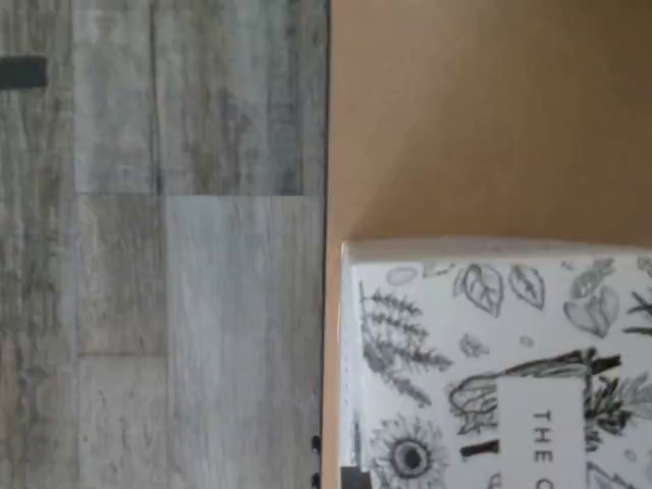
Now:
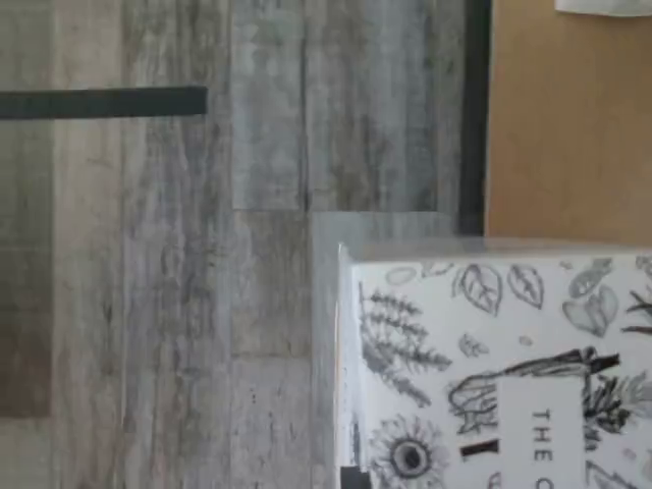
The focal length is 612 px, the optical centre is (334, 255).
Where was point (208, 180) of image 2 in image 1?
[49, 161]
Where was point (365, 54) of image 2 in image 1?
[221, 20]
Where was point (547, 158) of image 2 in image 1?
[392, 134]
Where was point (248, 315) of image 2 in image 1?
[95, 309]
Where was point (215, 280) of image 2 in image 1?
[58, 271]
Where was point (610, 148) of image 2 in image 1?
[461, 122]
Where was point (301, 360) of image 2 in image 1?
[155, 358]
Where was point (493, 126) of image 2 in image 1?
[333, 98]
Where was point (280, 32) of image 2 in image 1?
out of view
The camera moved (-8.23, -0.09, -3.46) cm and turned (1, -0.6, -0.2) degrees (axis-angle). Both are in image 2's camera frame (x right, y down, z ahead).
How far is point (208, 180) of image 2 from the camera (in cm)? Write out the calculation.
Same point in image 1: (49, 161)
Lens distortion: small
With the camera's turn undone = (49, 161) rotated by (-1, 0.6, 0.2) degrees = (58, 171)
Disparity in x = 58 - 208 = -150 px
Pixels from centre = 58 - 334 = -276 px
Depth = (focal length * move right - pixels from centre * move ahead) / disparity = (612 * (-8.23) - (-276) * (-3.46)) / (-150) = (-5036.76 - 954.96) / (-150) = -5991.72 / (-150) = 39.9 cm
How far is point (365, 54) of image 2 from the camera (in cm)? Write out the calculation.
Same point in image 1: (221, 20)
Lens distortion: small
With the camera's turn undone = (221, 20) rotated by (-1, 0.6, 0.2) degrees = (229, 32)
Disparity in x = 229 - 365 = -136 px
Pixels from centre = 229 - 334 = -105 px
Depth = (focal length * move right - pixels from centre * move ahead) / disparity = (612 * (-8.23) - (-105) * (-3.46)) / (-136) = (-5036.76 - 363.3) / (-136) = -5400.06 / (-136) = 39.7 cm
